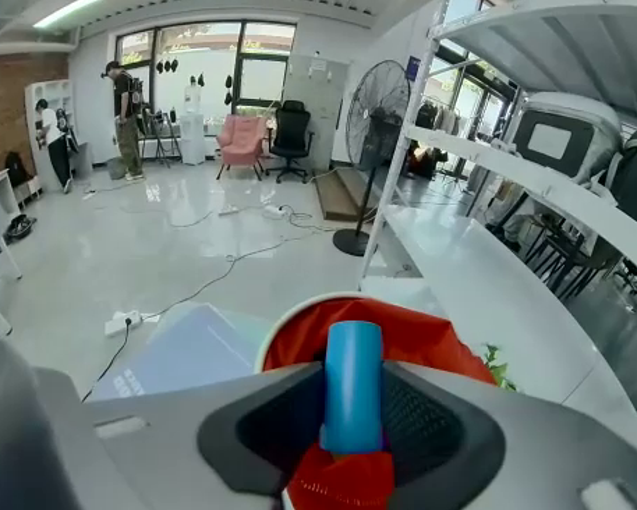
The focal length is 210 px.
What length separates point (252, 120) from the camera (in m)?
2.88

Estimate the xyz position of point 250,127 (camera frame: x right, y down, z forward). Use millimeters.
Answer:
(-1076, -1906, 2898)

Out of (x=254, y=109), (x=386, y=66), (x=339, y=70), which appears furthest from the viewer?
(x=254, y=109)

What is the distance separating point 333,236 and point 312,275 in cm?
54.9

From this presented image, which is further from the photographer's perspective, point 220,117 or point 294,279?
point 220,117

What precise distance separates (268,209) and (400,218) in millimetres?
1660

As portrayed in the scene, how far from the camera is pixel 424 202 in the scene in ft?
8.77

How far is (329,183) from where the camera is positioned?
2929mm

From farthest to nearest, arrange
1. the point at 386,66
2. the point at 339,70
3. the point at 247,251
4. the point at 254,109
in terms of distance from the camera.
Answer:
the point at 254,109
the point at 339,70
the point at 247,251
the point at 386,66

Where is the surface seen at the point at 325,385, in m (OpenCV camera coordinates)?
(0.002, 0.068, 0.099)

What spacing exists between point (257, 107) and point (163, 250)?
3.23 meters

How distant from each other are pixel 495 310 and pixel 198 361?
28.70 inches

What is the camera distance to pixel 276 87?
3.27m

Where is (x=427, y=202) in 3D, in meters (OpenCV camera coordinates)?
(1.534, -0.767, 2.692)

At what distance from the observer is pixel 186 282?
1.38 metres

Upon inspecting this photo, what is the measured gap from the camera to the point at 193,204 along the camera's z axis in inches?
88.92

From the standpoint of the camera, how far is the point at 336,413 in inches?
3.58

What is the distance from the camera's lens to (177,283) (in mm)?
1362

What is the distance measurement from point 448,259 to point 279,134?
3.11m

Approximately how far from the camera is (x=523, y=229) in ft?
5.08

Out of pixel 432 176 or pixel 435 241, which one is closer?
pixel 435 241

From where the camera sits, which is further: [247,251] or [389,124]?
[247,251]

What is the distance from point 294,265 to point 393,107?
1.37 meters
